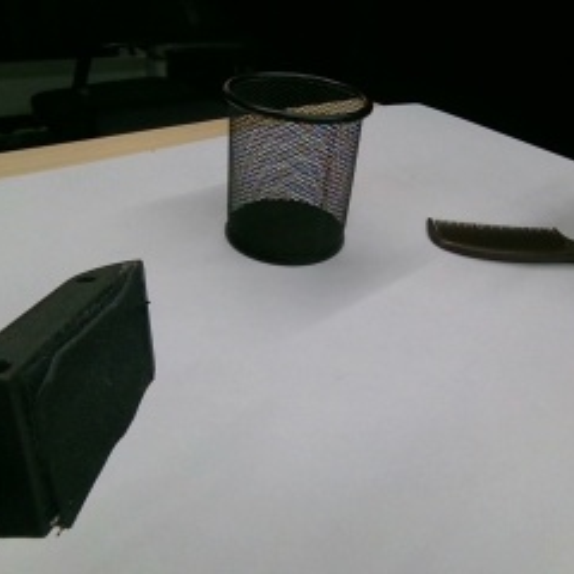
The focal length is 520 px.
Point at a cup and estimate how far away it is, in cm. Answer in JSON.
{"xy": [295, 233], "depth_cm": 32.7}
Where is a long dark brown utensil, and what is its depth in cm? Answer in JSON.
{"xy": [510, 245], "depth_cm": 38.5}
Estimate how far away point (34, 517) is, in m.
0.067
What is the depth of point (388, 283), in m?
0.339
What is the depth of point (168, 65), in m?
1.719
